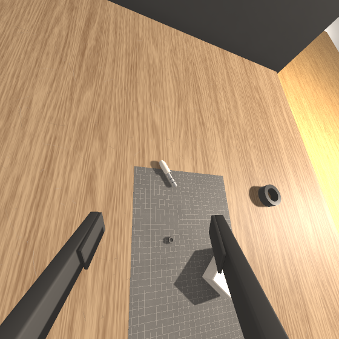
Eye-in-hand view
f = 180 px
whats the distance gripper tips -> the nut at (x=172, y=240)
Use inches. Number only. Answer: 6.9
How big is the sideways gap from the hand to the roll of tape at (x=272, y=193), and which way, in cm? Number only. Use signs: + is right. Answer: 25.6
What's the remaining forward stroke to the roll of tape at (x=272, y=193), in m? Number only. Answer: 0.249
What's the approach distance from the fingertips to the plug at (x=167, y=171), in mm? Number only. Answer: 188
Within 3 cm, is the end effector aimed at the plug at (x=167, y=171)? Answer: No.
